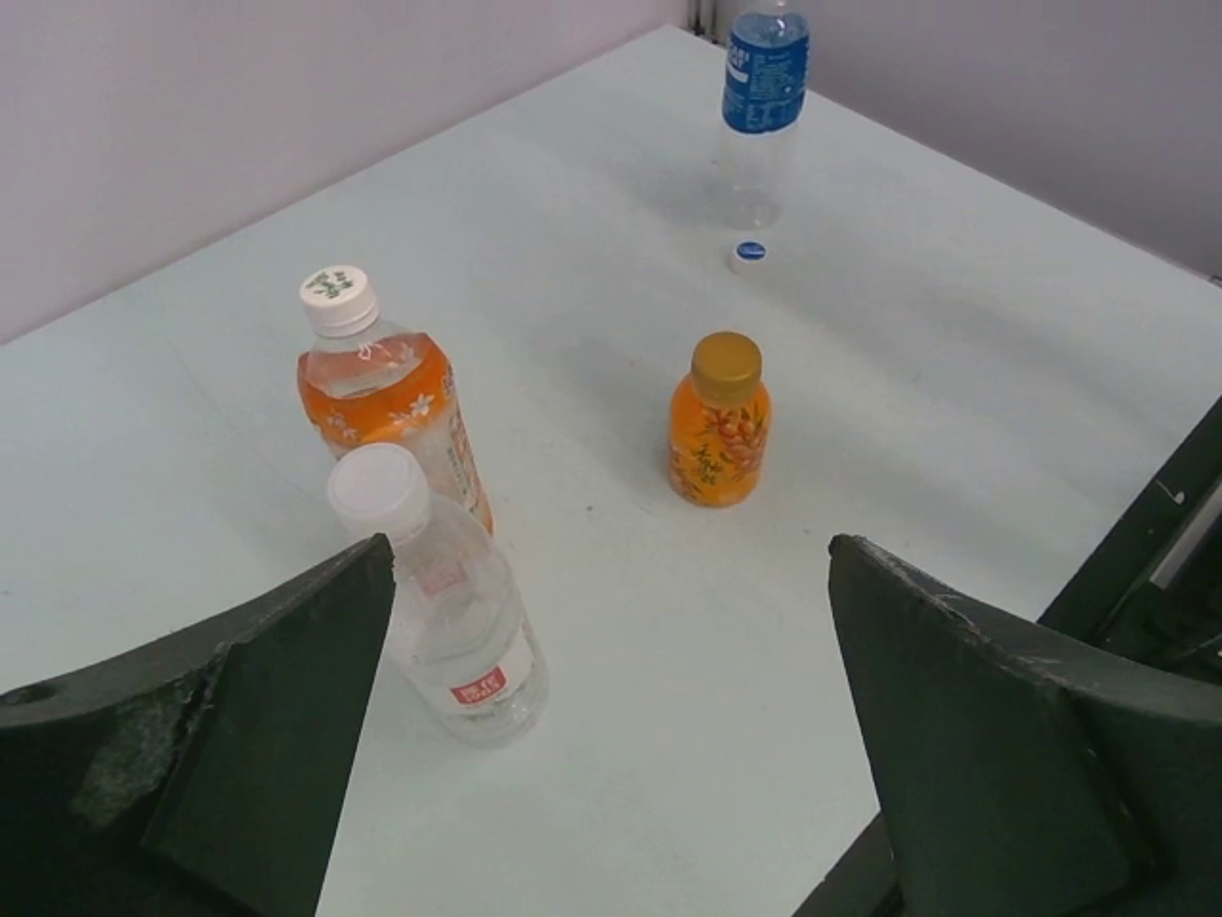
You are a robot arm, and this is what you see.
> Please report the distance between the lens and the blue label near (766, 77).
21.8 in
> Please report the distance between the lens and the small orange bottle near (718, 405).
16.8 in
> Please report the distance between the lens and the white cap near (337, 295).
12.2 in
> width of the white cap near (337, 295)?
1.1 in
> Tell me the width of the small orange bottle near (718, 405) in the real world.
2.3 in
